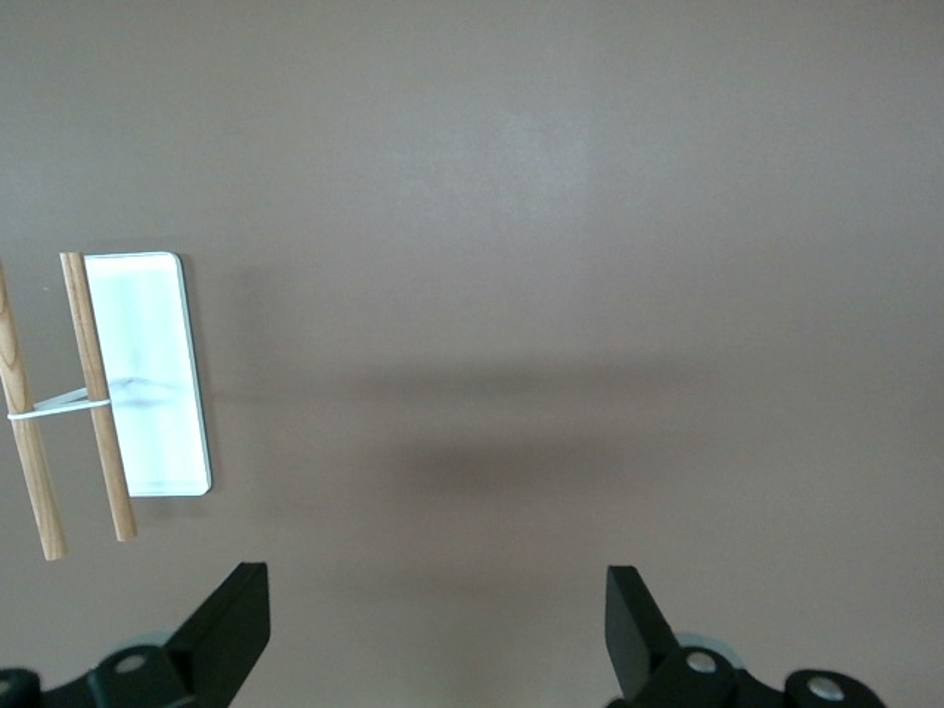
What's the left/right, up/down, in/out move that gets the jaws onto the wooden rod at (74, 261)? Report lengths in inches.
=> left by 11.5 / up by 4.4 / forward by 10.7
